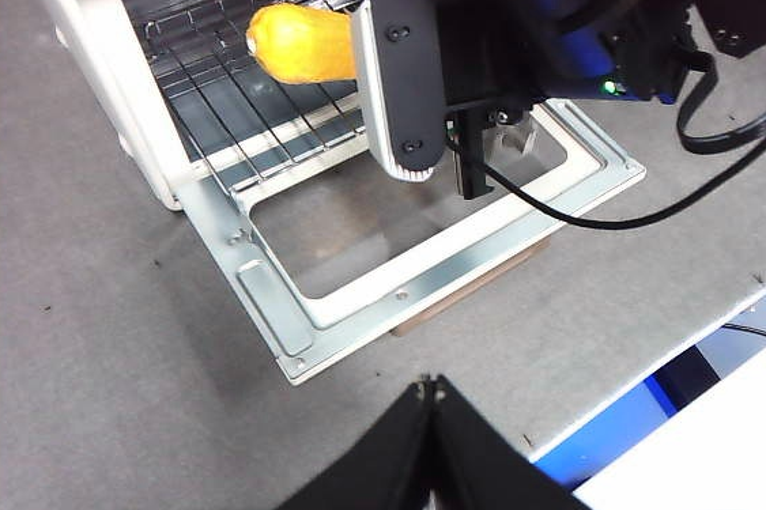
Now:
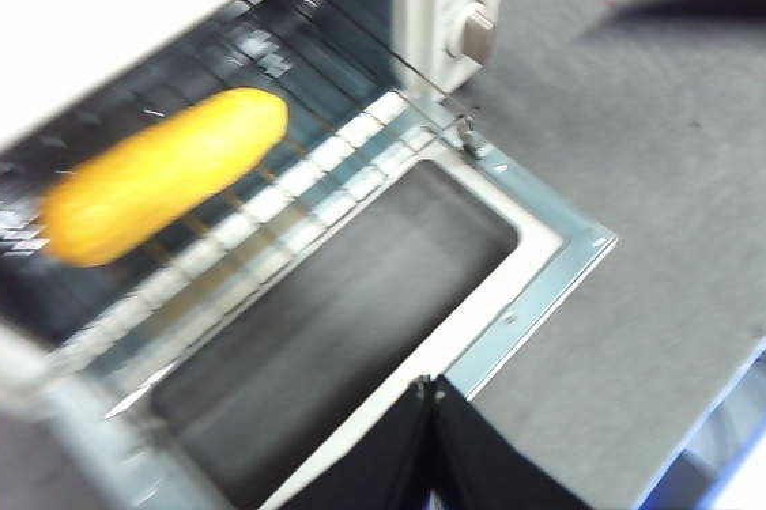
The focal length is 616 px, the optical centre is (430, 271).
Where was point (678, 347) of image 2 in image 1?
[685, 277]
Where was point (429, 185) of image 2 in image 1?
hidden
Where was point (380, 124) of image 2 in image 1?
hidden
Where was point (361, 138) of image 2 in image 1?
hidden
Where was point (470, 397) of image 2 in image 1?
[504, 257]
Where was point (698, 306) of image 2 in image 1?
[708, 250]
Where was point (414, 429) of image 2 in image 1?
on the gripper
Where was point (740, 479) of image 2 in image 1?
[721, 384]
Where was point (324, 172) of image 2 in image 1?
hidden
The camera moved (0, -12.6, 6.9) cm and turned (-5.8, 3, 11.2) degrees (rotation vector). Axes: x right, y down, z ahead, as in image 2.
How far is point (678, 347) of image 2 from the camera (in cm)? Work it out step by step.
In image 1: (685, 277)
Lens distortion: small
Without the rotation = (685, 277) rotated by (5.8, -3, -11.2) degrees = (640, 169)
Shift in y = 169 - 347 = -178 px
Pixels from centre = 169 - 271 = -102 px
Depth = (focal length · move down - pixels from centre · move ahead) / shift = (616 · (-12.6) - (-102) · 6.9) / (-178) = (-7761.6 - (-703.8)) / (-178) = -7057.8 / (-178) = 39.7 cm
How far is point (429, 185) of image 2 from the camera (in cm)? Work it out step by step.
In image 1: hidden, so can't triangulate
Depth by eye ≈ 44.5 cm
